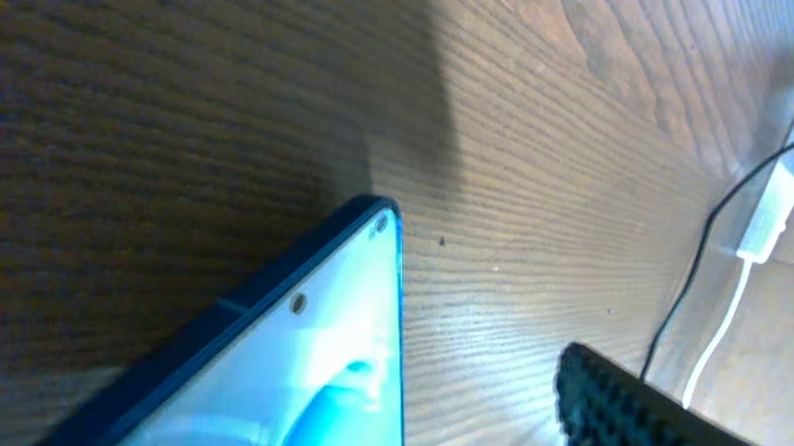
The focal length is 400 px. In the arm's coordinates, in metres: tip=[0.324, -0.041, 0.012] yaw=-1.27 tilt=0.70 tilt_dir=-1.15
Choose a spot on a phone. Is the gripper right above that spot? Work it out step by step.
Phone: pixel (277, 373)
Going straight down, the gripper lands at: (386, 357)
Offset right in the image ≈ -0.029 m
Offset up in the image ≈ 0.017 m, ignoring height (the point only appears below the landing spot because of the viewpoint)
Image right, in the arm's axes = (cos(yaw), sin(yaw)) = (cos(-1.27), sin(-1.27)) = (0.296, -0.955)
Image up, in the arm's axes = (-sin(yaw), cos(yaw)) = (0.955, 0.296)
Move = offset right × image right + offset up × image up = -0.029 × (0.296, -0.955) + 0.017 × (0.955, 0.296) = (0.008, 0.033) m
Goal = tip + move = (0.324, -0.041) + (0.008, 0.033) = (0.332, -0.008) m
Distance to move = √(0.008² + 0.033²) = 0.034 m
Lined up (within 0.02 m)? 0.034 ≥ 0.02, so no
